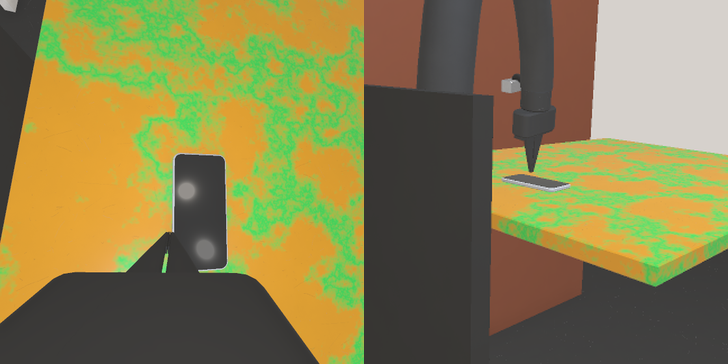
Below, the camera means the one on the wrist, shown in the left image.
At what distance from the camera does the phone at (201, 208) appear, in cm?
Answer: It's 19.3 cm away.
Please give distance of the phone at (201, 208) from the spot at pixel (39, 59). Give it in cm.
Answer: ~26.8 cm
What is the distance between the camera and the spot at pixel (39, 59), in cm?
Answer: 18.7 cm or so.
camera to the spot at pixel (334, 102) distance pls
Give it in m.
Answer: The spot at pixel (334, 102) sits about 0.251 m away.
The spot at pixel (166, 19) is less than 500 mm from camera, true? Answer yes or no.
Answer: Yes.
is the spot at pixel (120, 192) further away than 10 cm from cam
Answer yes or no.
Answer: Yes.
